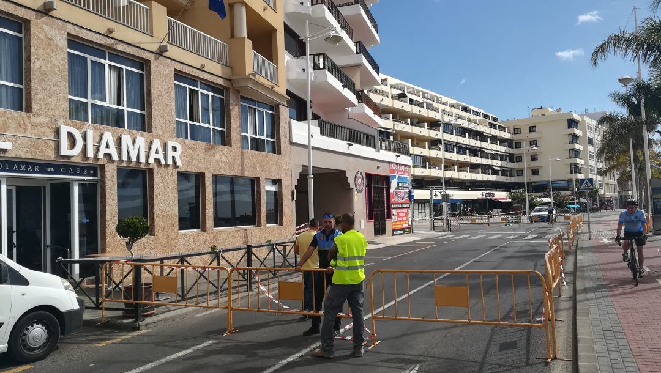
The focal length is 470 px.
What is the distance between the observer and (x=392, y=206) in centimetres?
3188

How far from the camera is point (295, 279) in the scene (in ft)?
41.9

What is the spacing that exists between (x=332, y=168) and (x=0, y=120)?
53.9 feet

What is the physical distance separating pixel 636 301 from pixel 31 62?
45.1ft

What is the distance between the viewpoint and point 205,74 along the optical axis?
16.5 metres

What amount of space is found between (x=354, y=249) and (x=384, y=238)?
931 inches

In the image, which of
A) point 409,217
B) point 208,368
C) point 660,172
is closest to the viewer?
point 208,368

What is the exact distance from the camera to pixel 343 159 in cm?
2602

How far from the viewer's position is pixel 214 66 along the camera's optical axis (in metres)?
17.0

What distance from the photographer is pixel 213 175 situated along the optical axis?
16672mm

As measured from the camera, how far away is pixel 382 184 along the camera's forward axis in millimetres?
31422

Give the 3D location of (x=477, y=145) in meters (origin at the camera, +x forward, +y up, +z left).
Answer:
(78.88, 6.99, -24.92)

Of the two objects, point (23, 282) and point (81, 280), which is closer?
point (23, 282)

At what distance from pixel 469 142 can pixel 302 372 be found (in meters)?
74.7

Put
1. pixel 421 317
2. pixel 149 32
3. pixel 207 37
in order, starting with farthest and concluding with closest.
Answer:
pixel 207 37 > pixel 149 32 > pixel 421 317

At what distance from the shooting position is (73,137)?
11664 millimetres

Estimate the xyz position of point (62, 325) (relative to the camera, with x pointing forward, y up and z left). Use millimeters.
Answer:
(6672, -1994, 3844)

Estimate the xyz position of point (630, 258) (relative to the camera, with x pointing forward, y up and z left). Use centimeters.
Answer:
(1058, -163, -680)

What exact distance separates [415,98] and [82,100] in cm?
5944

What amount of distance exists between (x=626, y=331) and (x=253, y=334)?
5.50 m

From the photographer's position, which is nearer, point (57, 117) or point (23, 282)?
point (23, 282)

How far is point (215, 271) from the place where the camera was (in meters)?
13.4
